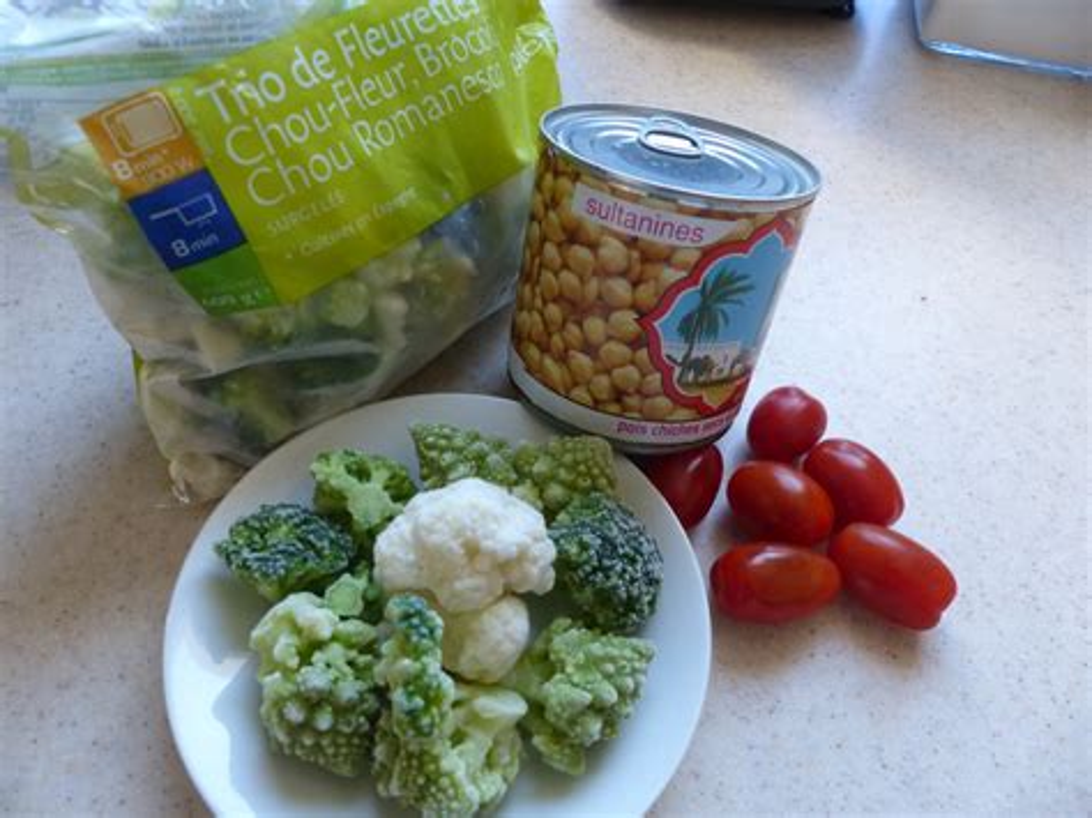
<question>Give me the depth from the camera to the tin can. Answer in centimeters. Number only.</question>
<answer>39.7</answer>
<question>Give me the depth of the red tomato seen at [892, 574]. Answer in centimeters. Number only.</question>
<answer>42.1</answer>
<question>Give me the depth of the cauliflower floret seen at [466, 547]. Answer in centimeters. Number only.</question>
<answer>37.0</answer>
